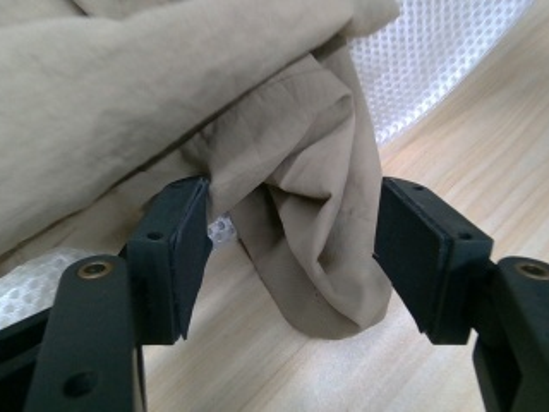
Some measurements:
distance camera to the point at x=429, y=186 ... 16.7 centimeters.
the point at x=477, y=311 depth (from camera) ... 7.1 centimeters.
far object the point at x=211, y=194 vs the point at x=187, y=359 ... The point at x=187, y=359.
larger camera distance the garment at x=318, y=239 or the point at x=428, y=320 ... The garment at x=318, y=239.
